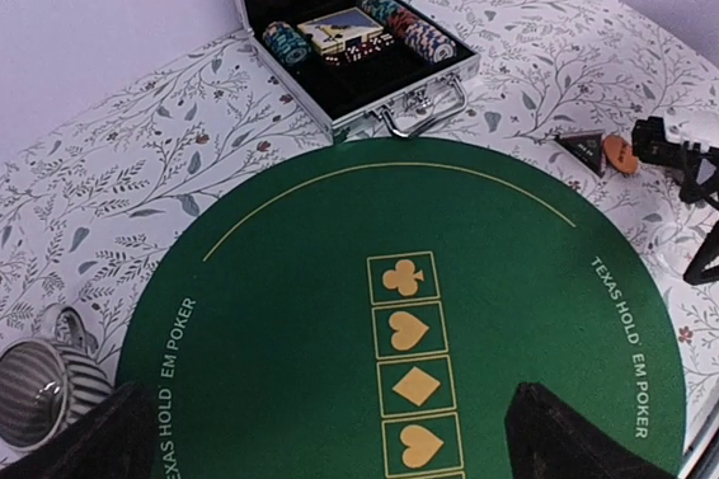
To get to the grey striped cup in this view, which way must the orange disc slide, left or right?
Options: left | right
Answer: left
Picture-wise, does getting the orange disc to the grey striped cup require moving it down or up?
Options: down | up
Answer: down
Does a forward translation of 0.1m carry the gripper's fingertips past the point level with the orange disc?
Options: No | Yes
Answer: No
